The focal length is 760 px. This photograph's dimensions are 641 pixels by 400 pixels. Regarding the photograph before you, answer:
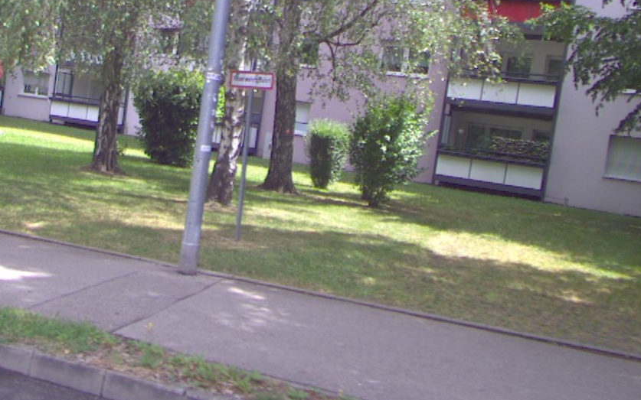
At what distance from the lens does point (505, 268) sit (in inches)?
442

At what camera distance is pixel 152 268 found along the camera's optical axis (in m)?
7.30

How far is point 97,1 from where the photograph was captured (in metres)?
9.62

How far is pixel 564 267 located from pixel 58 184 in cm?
818

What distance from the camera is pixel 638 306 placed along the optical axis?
953 cm

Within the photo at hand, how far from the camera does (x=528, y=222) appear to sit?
63.6ft

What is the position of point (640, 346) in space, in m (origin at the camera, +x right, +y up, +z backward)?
(2.68, -1.20, -7.23)

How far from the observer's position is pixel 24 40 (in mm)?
7827

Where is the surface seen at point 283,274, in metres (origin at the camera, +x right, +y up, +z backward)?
(-0.40, -0.74, -7.87)

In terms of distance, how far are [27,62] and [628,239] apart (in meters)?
14.1

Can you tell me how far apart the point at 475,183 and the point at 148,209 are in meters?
18.7

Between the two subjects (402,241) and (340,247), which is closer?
(340,247)

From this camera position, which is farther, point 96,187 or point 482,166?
point 482,166

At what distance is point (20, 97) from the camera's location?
39299 mm

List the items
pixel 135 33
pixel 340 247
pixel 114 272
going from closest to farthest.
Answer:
1. pixel 114 272
2. pixel 135 33
3. pixel 340 247

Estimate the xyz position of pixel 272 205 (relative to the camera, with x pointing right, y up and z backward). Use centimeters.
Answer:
(-97, -9, -1496)

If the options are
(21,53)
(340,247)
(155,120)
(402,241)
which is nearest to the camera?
(21,53)

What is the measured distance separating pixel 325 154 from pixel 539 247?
7.90m

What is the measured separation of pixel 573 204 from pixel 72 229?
22.6 m

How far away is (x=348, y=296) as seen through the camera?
7.38m

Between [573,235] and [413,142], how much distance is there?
394cm

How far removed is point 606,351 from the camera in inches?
262

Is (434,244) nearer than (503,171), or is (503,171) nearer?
(434,244)
